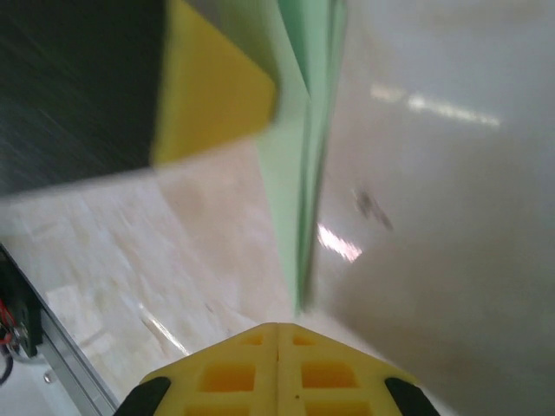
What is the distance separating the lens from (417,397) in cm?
5.7

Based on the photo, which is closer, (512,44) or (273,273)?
(512,44)

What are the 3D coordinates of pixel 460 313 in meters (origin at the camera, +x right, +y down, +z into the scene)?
(0.044, 0.024, 0.080)

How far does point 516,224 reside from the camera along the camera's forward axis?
71 mm

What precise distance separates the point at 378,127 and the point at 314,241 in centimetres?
3.8

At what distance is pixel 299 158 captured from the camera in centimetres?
10.1

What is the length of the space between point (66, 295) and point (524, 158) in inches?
11.07

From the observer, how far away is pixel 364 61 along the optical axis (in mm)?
84

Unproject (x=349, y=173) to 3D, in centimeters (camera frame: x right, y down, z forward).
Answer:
(1.9, -1.0, 9.2)

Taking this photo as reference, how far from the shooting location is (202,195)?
131mm

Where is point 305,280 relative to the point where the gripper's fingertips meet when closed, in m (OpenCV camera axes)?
(0.008, -0.014, 0.014)

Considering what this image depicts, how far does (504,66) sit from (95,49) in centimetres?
7.7

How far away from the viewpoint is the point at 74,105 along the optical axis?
0.061 m

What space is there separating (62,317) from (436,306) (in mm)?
278

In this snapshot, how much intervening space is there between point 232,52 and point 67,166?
4.3 cm

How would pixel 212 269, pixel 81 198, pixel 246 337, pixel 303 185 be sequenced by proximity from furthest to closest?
pixel 81 198, pixel 212 269, pixel 303 185, pixel 246 337

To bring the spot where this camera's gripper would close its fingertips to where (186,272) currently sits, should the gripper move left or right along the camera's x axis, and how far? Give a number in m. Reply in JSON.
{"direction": "left", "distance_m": 0.040}

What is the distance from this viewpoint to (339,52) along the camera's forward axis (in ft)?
0.288

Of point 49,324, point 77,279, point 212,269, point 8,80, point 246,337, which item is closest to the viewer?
point 8,80

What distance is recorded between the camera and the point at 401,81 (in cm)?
8.0

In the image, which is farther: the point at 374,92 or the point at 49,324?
the point at 49,324

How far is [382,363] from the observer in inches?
2.69

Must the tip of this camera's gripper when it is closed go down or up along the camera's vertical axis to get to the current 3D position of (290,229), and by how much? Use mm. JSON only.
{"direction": "up", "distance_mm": 30}

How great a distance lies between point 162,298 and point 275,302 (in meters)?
0.072

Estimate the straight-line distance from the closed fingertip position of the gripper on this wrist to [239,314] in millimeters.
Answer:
39

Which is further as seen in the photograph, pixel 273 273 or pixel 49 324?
pixel 49 324

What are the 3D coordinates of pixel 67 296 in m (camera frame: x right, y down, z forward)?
(-0.153, 0.062, 0.246)
